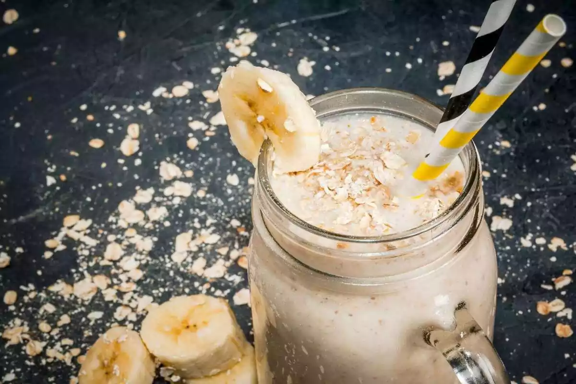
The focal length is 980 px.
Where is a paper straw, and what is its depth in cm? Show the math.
Location: (492, 97)
Edge pixels: (418, 180), (560, 18)
Span in pixels = sqrt((560 - 418)^2 + (180 - 18)^2) = 215 px
Physical span: about 6.1 cm
Distance = focal length * physical span / span in pixels = 980 * 6.1 / 215 = 27.8 cm
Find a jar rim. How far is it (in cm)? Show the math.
Location: (401, 235)
Edge pixels: (258, 172), (479, 173)
Span in pixels = sqrt((479 - 258)^2 + (173 - 172)^2) = 221 px
Physical span: about 7.0 cm
Distance = focal length * physical span / span in pixels = 980 * 7.0 / 221 = 31.0 cm
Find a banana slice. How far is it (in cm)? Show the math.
Location: (269, 117)
Edge pixels: (226, 71), (314, 164)
Span in pixels = sqrt((314 - 226)^2 + (164 - 71)^2) = 128 px
Physical span: about 4.3 cm
Distance = focal length * physical span / span in pixels = 980 * 4.3 / 128 = 32.9 cm
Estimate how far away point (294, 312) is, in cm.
32.8
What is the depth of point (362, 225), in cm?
31.5
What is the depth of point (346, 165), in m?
0.336
